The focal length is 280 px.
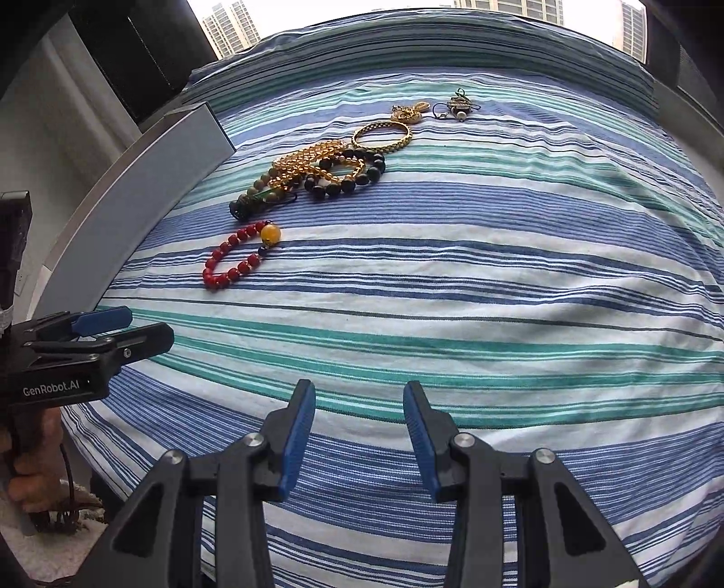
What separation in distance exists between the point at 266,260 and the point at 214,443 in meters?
0.14

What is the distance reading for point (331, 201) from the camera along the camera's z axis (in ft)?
0.71

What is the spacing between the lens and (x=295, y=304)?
178 mm

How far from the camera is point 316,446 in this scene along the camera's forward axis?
135 millimetres

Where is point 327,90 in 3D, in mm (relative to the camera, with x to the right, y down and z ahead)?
(-52, -378, 361)

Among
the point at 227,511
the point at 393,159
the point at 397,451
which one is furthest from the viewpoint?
the point at 393,159

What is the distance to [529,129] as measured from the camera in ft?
0.70

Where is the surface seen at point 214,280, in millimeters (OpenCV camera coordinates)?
(-115, -26, 201)

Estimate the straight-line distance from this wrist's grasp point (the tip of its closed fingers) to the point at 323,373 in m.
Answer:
0.03

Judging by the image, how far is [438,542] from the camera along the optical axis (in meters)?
0.10

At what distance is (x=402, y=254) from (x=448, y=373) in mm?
82

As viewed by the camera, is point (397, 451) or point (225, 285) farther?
point (225, 285)

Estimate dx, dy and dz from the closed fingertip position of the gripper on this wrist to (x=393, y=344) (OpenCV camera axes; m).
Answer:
(0.018, -0.019, 0.021)

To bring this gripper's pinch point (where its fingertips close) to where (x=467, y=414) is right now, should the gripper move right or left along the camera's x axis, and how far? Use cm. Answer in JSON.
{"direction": "right", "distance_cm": 5.3}

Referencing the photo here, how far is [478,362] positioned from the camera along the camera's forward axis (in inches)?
5.30

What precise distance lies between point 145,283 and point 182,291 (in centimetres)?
8.1

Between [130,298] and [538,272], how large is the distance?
385 mm

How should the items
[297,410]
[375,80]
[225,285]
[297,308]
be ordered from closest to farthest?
[297,410] → [297,308] → [225,285] → [375,80]

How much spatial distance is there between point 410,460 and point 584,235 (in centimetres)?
19.2

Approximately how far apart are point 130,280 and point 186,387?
0.671 ft

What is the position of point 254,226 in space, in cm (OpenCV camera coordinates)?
(-8.9, -7.3, 21.9)

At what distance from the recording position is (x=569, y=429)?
0.342 feet

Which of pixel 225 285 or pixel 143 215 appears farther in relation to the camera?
pixel 143 215

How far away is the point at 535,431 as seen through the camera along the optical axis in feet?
0.36

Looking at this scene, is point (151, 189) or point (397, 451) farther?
point (151, 189)

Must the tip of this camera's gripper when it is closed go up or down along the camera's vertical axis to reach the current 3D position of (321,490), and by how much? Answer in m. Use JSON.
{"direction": "down", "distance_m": 0.056}

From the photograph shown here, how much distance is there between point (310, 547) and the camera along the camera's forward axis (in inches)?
4.28
